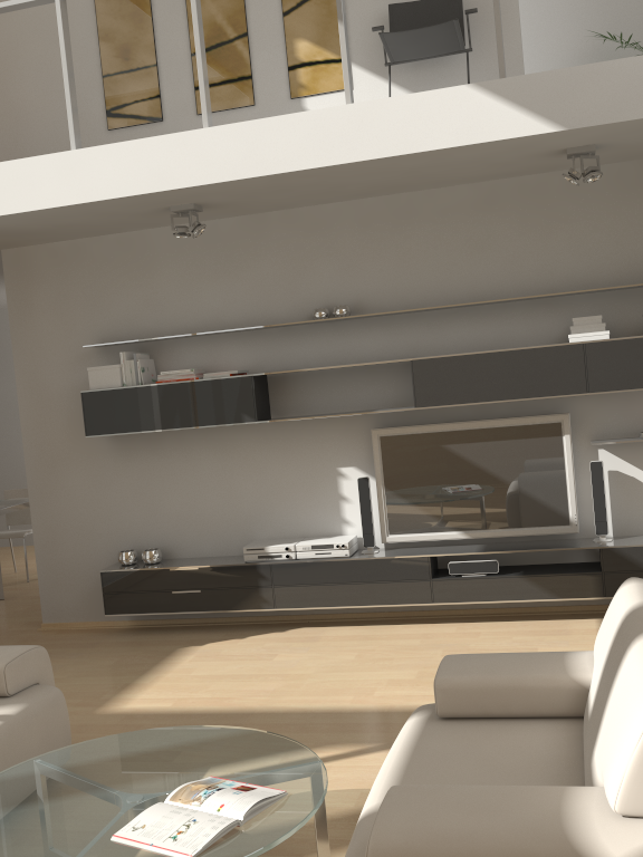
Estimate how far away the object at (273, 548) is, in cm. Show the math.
Endpoints: (243, 552), (296, 548)
Actual size ≈ 34.8 cm
Size in pixels = sqrt((296 - 243)^2 + (552 - 548)^2) = 53 px
Focal length ≈ 990 px
Depth = focal length * actual size / size in pixels = 990 * 34.8 / 53 = 650.0 cm
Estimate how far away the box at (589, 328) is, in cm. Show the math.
Endpoints: (570, 328), (606, 327)
Actual size ≈ 21.3 cm
Size in pixels = sqrt((606 - 570)^2 + (328 - 327)^2) = 36 px
Depth = focal length * actual size / size in pixels = 990 * 21.3 / 36 = 585.8 cm
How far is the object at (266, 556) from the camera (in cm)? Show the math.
Endpoints: (243, 555), (295, 559)
Actual size ≈ 33.8 cm
Size in pixels = sqrt((295 - 243)^2 + (559 - 555)^2) = 52 px
Depth = focal length * actual size / size in pixels = 990 * 33.8 / 52 = 643.5 cm
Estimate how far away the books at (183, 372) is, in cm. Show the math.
Endpoints: (160, 372), (202, 373)
Actual size ≈ 27.8 cm
Size in pixels = sqrt((202 - 160)^2 + (373 - 372)^2) = 42 px
Depth = focal length * actual size / size in pixels = 990 * 27.8 / 42 = 655.3 cm
